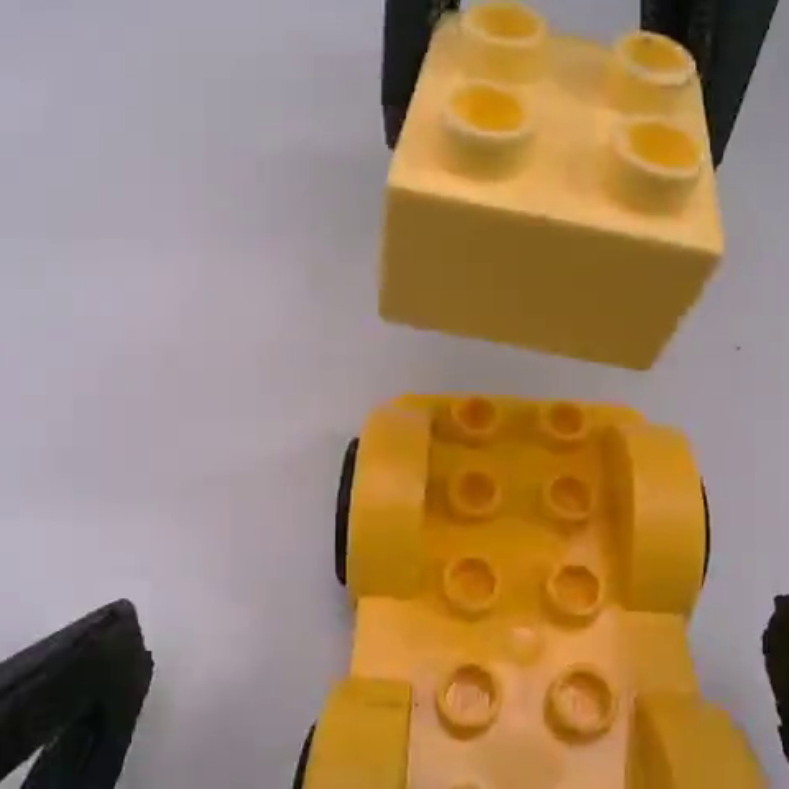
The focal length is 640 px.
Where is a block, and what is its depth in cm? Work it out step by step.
Pixel: (548, 206)
Edge pixels: (394, 150), (719, 214)
Span in pixels = sqrt((719 - 394)^2 + (214 - 150)^2) = 331 px
Actual span: about 3.2 cm
Distance = focal length * actual span / span in pixels = 640 * 3.2 / 331 = 6.2 cm
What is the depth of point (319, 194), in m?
0.20
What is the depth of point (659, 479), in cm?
10.2
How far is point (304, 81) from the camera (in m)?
0.24
